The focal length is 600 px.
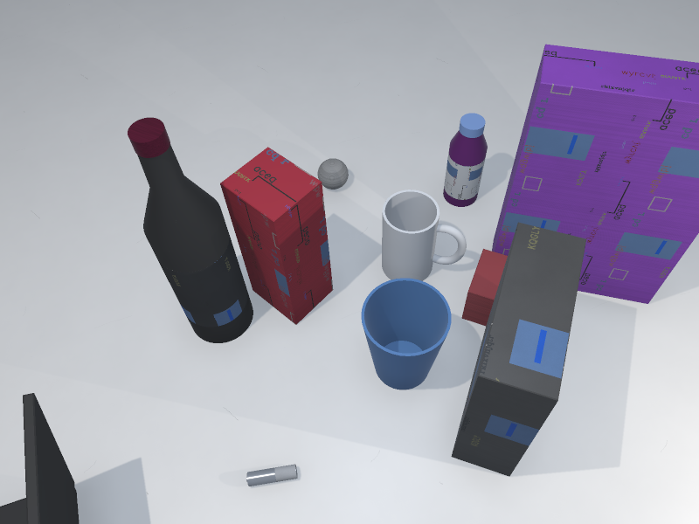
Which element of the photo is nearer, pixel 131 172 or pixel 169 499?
pixel 169 499

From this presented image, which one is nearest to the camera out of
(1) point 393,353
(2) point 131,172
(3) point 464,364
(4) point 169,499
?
(1) point 393,353

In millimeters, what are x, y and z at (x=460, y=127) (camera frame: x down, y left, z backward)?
(-163, -135, -732)

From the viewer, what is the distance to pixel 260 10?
43.77 inches

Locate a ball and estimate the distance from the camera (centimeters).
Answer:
(333, 174), 81.7 centimeters

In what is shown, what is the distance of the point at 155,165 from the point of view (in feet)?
1.657

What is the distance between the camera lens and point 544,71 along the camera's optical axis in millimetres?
527

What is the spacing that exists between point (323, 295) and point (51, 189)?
44.3 centimetres

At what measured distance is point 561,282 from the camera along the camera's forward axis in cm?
51.1

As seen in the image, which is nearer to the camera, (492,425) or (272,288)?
(492,425)

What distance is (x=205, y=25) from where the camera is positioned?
1089 millimetres

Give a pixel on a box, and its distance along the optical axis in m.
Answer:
(522, 349), 0.476 m

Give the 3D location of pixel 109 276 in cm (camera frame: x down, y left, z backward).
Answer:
(1.9, 30.9, -77.7)

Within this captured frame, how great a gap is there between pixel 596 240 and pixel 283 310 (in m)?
0.363

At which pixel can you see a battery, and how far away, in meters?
(272,475), 0.611 meters

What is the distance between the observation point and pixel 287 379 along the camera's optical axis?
0.686 meters

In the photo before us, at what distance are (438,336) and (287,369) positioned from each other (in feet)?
0.590

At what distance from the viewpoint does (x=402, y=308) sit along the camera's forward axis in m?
0.660

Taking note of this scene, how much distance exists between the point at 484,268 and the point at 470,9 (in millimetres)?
616

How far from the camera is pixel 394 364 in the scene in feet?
1.977
